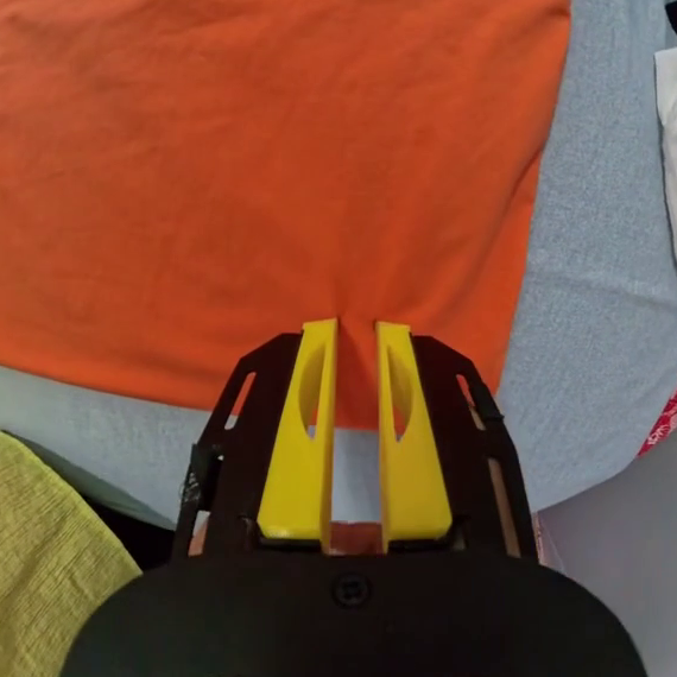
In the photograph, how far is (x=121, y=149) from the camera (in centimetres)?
17.3

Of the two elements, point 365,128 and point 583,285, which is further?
point 583,285

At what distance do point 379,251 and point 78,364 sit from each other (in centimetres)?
27.5

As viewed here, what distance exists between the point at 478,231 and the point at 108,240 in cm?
24.9

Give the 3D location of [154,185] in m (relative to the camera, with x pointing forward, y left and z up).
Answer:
(0.184, 0.120, 0.098)

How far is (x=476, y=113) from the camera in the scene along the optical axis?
6.00 inches

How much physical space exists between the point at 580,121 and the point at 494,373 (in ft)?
0.610

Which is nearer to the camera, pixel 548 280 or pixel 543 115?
pixel 543 115

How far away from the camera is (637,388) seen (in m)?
0.247

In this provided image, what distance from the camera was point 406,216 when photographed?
0.183m

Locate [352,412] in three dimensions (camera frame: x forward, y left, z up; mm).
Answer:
(247, -10, -56)

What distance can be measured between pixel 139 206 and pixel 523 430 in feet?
1.174

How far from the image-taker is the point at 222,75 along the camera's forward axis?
0.504ft

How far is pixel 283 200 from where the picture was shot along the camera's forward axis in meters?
0.186

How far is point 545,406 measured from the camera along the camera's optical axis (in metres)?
0.256

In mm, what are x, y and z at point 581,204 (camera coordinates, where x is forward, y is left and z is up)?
(179, -165, 93)

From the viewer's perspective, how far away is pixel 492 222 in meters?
0.179

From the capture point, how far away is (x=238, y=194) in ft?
0.609

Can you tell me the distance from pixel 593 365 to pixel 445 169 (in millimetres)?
212

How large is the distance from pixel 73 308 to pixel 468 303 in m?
0.305

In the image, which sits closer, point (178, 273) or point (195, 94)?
point (195, 94)
